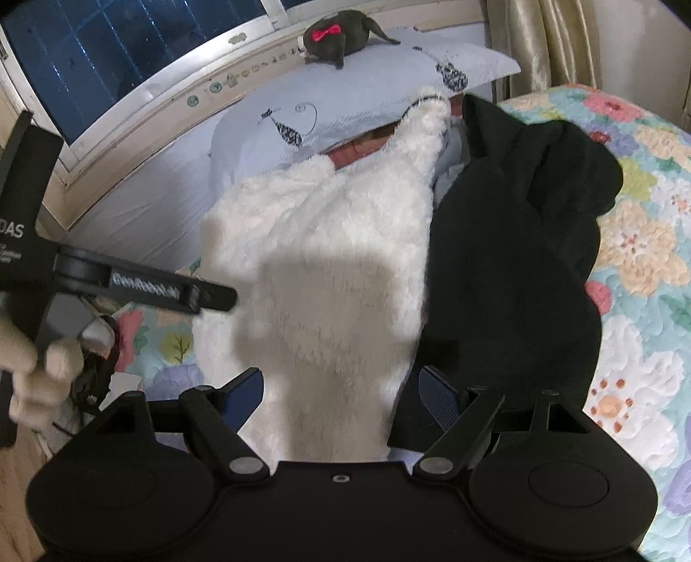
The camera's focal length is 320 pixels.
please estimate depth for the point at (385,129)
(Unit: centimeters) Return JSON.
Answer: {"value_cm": 54.4}
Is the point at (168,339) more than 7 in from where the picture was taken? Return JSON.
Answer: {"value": true}
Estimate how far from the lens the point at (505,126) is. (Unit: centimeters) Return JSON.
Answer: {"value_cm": 28.1}
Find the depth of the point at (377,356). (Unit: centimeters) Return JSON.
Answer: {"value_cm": 24.3}
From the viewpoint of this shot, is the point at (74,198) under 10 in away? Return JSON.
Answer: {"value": false}
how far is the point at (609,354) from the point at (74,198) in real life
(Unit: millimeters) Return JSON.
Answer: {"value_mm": 1073}
